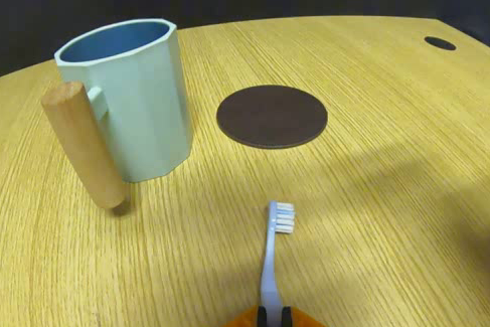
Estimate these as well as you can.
1. how wide the dark round coaster is? Round it.
about 7cm
2. Between the white toothbrush and the dark round coaster, which is nearer the lens?
the white toothbrush
3. Distance of the dark round coaster near (273, 117) relative to the white toothbrush near (273, 248)? Round it.
about 11cm
